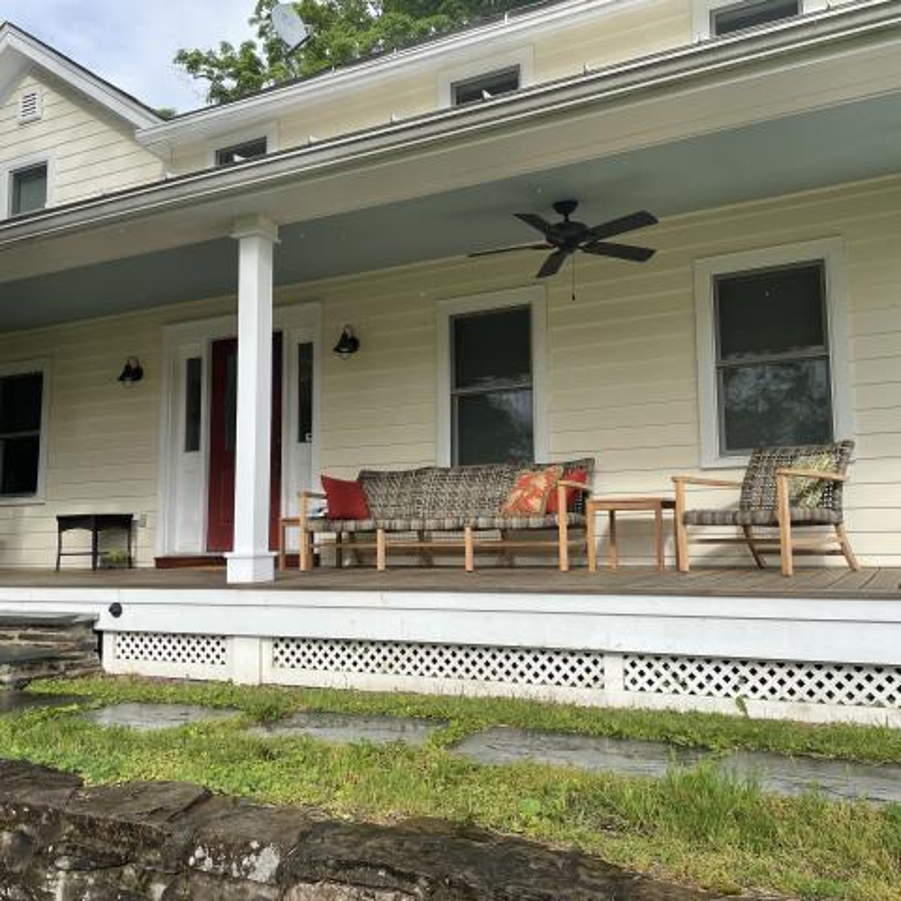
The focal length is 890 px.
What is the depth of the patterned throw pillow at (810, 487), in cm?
463.3
